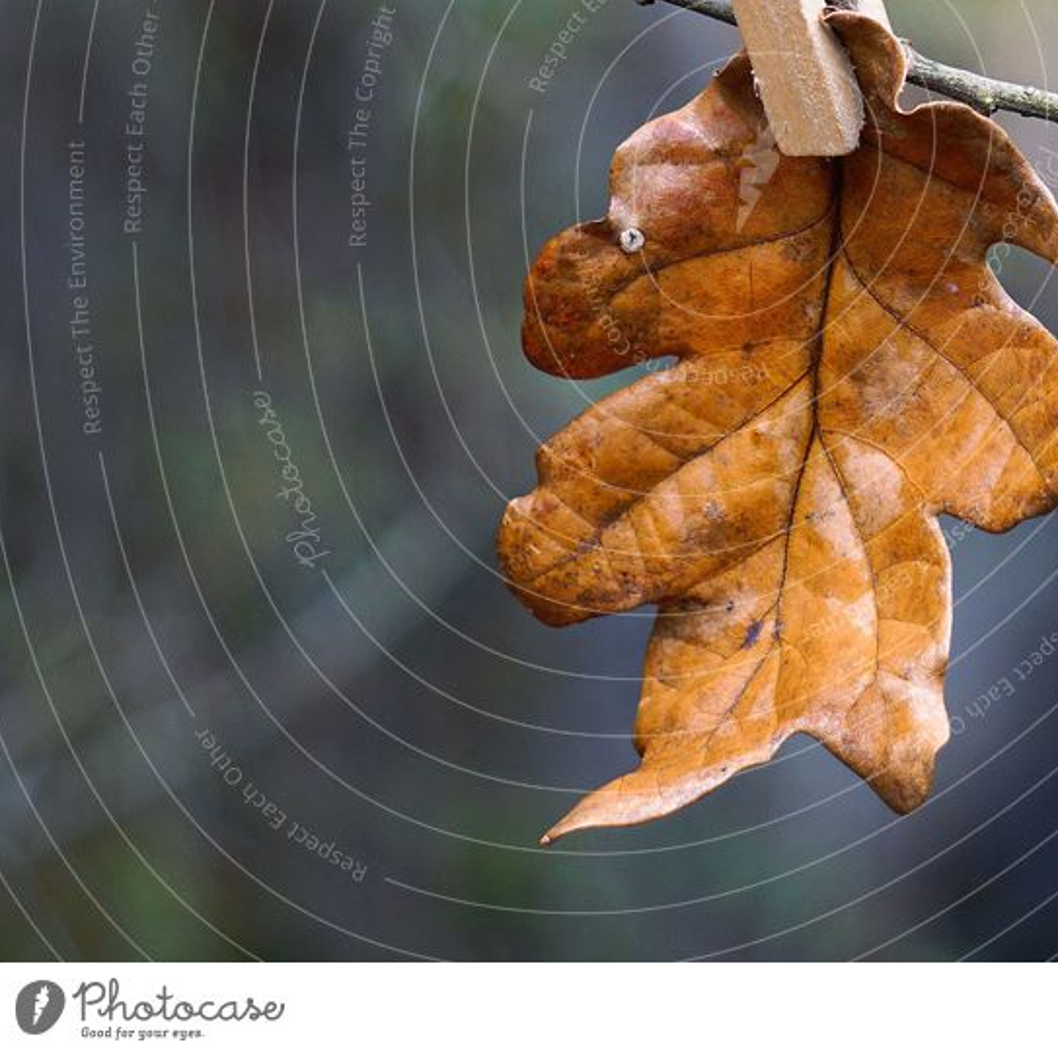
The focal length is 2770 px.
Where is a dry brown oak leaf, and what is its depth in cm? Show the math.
Position in the image: (793, 423)
Endpoints: (706, 792), (875, 26)
Size in the image = √((875 - 706)² + (792 - 26)²) = 784 px
Real size ≈ 9.9 cm
Distance from the camera = focal length × real size / size in the image = 2770 × 9.9 / 784 = 35.0 cm
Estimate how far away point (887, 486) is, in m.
0.351
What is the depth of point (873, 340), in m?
0.354
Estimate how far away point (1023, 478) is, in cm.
34.2
